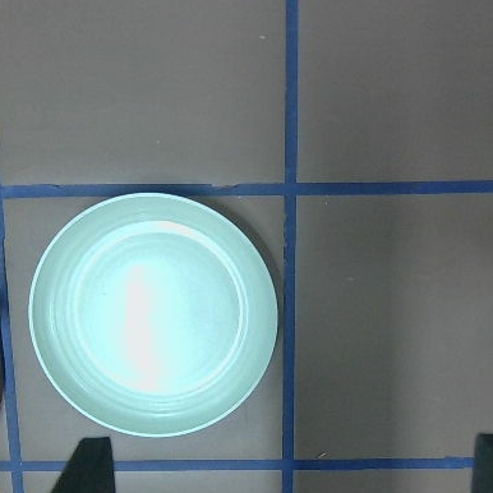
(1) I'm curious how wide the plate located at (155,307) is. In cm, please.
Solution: 19.9 centimeters
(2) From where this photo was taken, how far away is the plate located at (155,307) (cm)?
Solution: 49.4 centimeters
